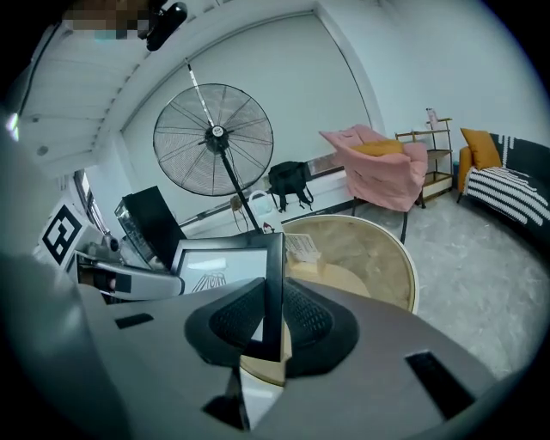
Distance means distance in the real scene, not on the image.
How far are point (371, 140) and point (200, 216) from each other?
2.286 metres

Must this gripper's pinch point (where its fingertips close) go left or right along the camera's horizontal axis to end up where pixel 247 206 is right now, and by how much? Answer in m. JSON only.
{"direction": "left", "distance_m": 0.202}

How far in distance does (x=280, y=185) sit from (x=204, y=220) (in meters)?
1.211

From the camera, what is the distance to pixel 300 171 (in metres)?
1.232

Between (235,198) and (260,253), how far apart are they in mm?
1490

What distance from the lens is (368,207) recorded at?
1170 mm

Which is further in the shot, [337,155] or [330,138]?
[337,155]

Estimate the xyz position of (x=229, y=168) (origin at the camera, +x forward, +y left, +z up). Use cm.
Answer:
(84.2, 32.2, 32.9)

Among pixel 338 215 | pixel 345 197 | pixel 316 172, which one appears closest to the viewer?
pixel 338 215

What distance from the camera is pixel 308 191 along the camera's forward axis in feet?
4.213

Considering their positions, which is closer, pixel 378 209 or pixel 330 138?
pixel 330 138

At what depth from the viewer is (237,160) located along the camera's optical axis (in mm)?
823

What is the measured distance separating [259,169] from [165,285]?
817 millimetres

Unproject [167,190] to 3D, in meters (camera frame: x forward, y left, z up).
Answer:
(1.611, 1.641, 0.393)

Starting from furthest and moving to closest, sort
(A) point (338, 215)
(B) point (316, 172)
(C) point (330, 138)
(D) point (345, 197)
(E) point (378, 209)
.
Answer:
(B) point (316, 172), (D) point (345, 197), (E) point (378, 209), (C) point (330, 138), (A) point (338, 215)

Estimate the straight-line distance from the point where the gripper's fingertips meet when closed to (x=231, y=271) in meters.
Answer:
0.040

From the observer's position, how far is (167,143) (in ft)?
1.981

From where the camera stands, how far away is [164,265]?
0.974 meters

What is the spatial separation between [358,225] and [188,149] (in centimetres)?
100.0

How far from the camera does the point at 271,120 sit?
46.58 inches

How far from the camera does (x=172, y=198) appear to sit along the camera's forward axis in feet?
5.469

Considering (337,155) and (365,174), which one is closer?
(365,174)

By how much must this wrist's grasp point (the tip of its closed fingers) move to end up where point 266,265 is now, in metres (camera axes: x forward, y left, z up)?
(0.009, 0.001, 0.008)

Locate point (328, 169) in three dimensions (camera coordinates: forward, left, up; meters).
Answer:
(1.453, -0.641, 0.562)

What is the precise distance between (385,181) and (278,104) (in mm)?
1234

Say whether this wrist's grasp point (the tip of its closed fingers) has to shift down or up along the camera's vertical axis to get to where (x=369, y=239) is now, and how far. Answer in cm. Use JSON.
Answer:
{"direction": "down", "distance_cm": 2.8}

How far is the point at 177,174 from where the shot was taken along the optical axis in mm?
681
